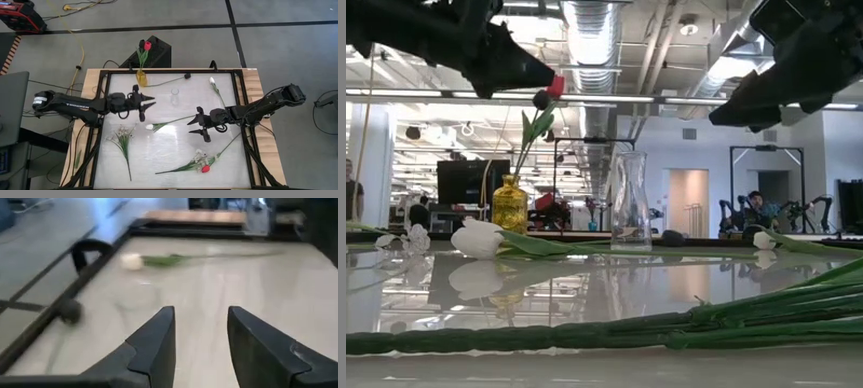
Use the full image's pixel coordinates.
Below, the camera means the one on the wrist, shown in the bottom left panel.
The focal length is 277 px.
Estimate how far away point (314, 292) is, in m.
0.455
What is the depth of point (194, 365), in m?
0.353
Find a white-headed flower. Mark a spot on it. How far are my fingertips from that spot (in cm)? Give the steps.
Where the fingertips would meet: pixel (201, 320), depth ≈ 11.0 cm
White-headed flower: pixel (135, 261), depth ≈ 54.7 cm
Forward = object depth - fingertip depth = 54.7 - 11.0 = 43.7 cm
Right of the fingertips ≈ -9.1 cm
Down from the fingertips ≈ -4.0 cm
Straight-line distance = √(forward² + right² + down²) = √(43.7² + (-9.1)² + (-4.0)²) = 44.8 cm
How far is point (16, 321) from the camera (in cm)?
173.9
